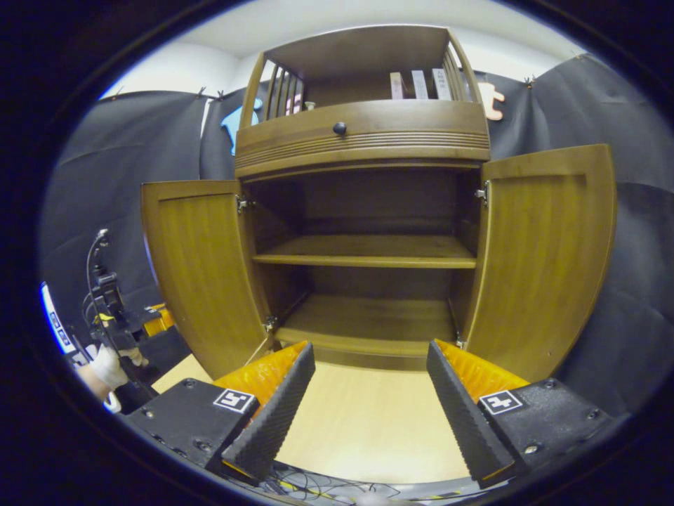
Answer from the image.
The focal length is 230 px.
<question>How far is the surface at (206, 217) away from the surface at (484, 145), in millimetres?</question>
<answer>About 602 mm, straight-line.</answer>
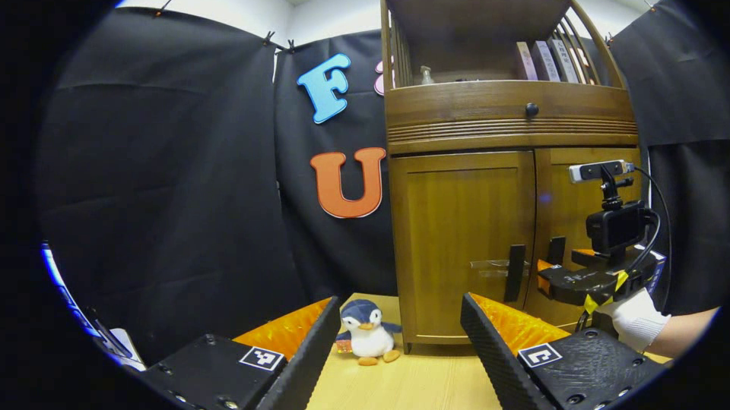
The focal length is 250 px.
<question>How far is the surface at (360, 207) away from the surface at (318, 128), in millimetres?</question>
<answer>About 415 mm, straight-line.</answer>
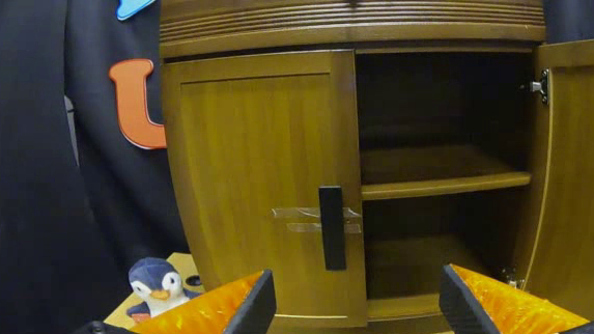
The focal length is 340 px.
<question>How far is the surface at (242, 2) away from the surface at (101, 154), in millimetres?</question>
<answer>About 815 mm, straight-line.</answer>
